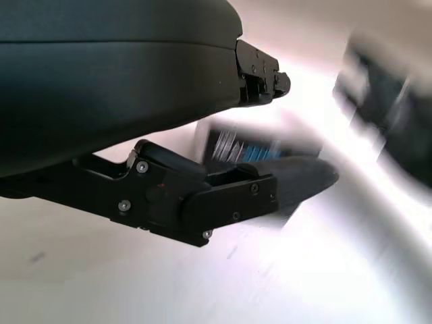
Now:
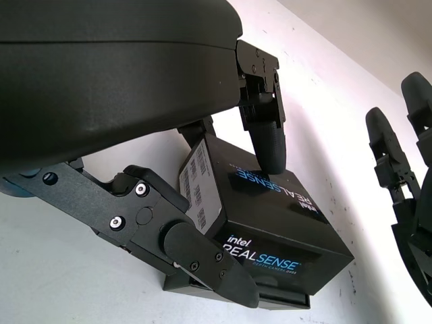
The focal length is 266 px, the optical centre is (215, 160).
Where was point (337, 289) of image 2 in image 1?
[348, 215]
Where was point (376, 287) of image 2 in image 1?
[392, 216]
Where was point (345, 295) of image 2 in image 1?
[358, 219]
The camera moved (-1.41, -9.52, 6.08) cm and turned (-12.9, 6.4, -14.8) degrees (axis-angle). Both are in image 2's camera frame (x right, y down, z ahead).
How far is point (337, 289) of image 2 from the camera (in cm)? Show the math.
In image 1: (348, 215)
Lens distortion: small
Without the rotation = (348, 215) rotated by (12.9, -6.4, 14.8) degrees = (300, 180)
Shift in y = 180 - 289 = -109 px
Pixels from centre = 180 - 160 = 20 px
Depth = (focal length × move down - pixels from centre × move ahead) / shift = (266 × (-9.52) - 20 × 6.08) / (-109) = (-2532.32 - 121.6) / (-109) = -2653.92 / (-109) = 24.3 cm
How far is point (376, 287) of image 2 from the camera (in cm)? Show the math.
In image 1: (392, 216)
Lens distortion: small
Without the rotation = (392, 216) rotated by (12.9, -6.4, 14.8) degrees = (336, 190)
Shift in y = 190 - 287 = -97 px
Pixels from centre = 190 - 160 = 30 px
Depth = (focal length × move down - pixels from centre × move ahead) / shift = (266 × (-9.52) - 30 × 6.08) / (-97) = (-2532.32 - 182.4) / (-97) = -2714.72 / (-97) = 28.0 cm
